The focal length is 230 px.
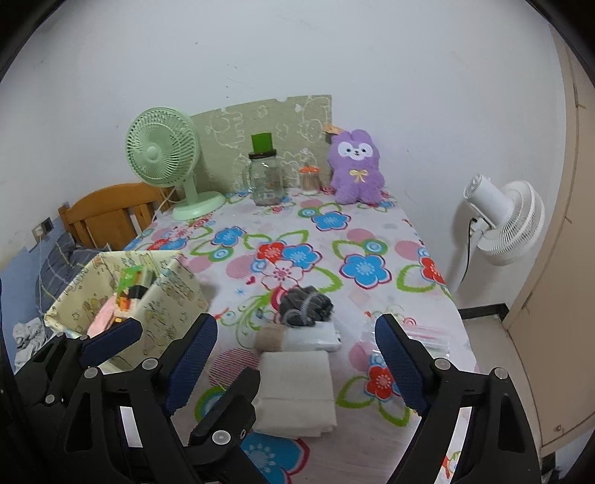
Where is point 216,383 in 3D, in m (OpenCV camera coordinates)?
(-0.085, 0.139, 0.210)

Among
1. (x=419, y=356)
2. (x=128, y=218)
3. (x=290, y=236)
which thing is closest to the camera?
(x=419, y=356)

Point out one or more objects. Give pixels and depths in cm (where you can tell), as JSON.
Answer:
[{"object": "white floor fan", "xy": [502, 220]}, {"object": "wooden chair", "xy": [108, 216], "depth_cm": 78.7}, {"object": "purple plush", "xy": [355, 168], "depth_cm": 52.0}, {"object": "green fan", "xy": [164, 149], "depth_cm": 43.2}, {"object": "flowered tablecloth", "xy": [298, 231], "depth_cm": 46.1}, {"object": "glass jar", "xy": [266, 179]}]

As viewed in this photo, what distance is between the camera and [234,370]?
22.4 centimetres

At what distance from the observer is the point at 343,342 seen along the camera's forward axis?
0.244 m

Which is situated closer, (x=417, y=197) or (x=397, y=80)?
(x=397, y=80)

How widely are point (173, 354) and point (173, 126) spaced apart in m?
0.527

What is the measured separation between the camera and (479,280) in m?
0.830

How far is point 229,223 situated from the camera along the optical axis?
532 mm

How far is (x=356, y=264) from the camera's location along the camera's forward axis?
1.169ft

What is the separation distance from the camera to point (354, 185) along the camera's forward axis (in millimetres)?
523

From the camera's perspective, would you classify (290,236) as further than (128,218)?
No

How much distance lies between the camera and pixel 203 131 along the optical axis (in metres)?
0.613

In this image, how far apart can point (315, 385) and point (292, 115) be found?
25.46 inches

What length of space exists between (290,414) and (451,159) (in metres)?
0.785

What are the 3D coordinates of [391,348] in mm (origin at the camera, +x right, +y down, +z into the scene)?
(44, 42, 92)

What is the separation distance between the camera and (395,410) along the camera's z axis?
0.548ft

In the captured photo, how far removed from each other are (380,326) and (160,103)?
0.862m
